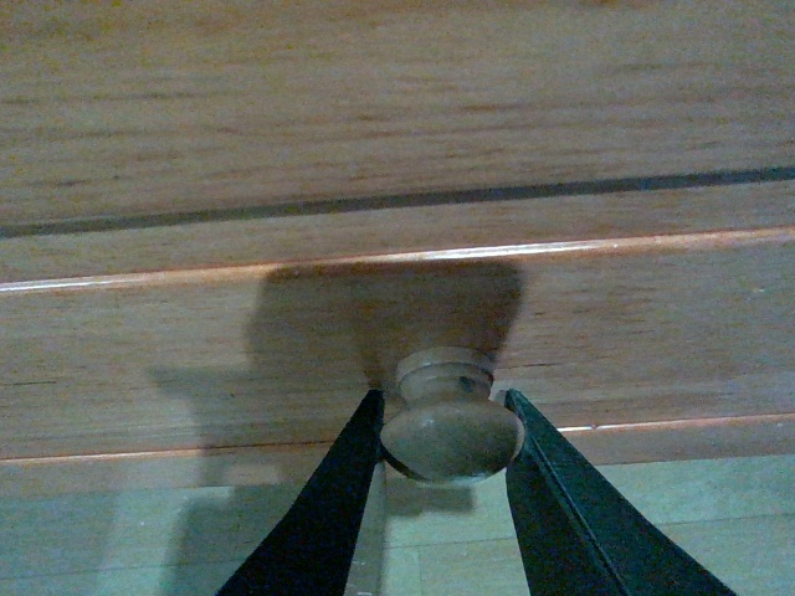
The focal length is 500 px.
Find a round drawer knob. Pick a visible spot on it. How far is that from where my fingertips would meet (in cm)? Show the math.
Where the fingertips would meet: at (440, 409), depth ≈ 10.2 cm
Round drawer knob: at (451, 430), depth ≈ 7.8 cm
Forward = object depth - fingertip depth = 7.8 - 10.2 = -2.4 cm
Right of the fingertips ≈ 0.0 cm
Down from the fingertips ≈ -0.2 cm
Distance = √(forward² + right² + down²) = √((-2.4)² + 0.0² + (-0.2)²) = 2.4 cm
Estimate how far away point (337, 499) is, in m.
0.069
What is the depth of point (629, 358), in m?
0.092
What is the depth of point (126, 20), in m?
0.049
